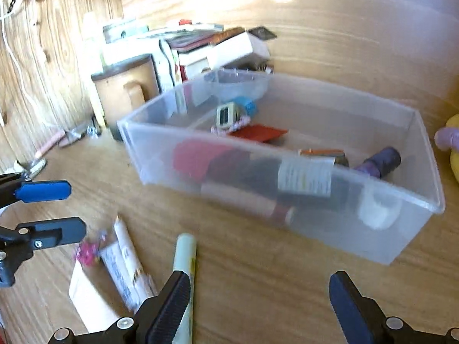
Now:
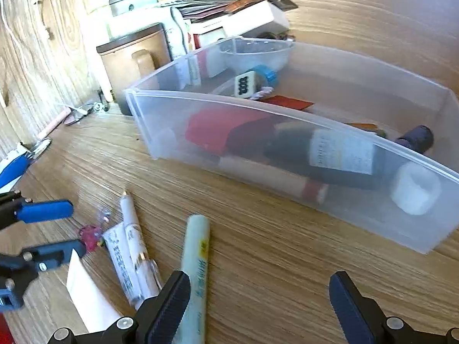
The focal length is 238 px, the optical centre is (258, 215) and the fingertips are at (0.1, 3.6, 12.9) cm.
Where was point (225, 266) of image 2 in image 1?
[208, 280]
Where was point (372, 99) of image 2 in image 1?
[345, 123]
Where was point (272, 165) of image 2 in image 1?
[246, 191]
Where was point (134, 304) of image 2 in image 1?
[133, 310]
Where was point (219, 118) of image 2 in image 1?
[200, 151]
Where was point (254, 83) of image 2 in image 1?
[233, 114]
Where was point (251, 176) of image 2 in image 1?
[229, 200]
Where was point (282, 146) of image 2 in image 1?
[254, 174]
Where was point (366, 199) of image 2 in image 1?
[330, 218]
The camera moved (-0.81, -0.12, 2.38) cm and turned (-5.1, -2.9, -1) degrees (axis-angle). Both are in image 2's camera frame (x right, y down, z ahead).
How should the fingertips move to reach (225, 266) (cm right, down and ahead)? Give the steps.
In image 1: (208, 280)
Lens distortion: too large to triangulate
Estimated depth: about 14.5 cm
Right of the camera = (x - centre x) * depth / focal length = (225 - 258) * 14.5 / 238 = -2.0 cm
Down from the camera = (y - centre y) * depth / focal length = (266 - 215) * 14.5 / 238 = 3.1 cm
Offset = (right, down, depth) - fingertips = (-2.0, 3.1, 14.5) - (0.1, 3.6, 12.9) = (-2.1, -0.5, 1.6) cm
Would closing now pinch that exact spot? no
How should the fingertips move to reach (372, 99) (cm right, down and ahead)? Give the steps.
In image 1: (345, 123)
Lens distortion: too large to triangulate
Estimated depth: about 21.1 cm
Right of the camera: about 12.2 cm
Down from the camera: about -12.4 cm
Offset = (right, down, depth) - fingertips = (12.2, -12.4, 21.1) - (0.1, 3.6, 12.9) = (12.1, -16.0, 8.2) cm
Would closing now pinch that exact spot? no
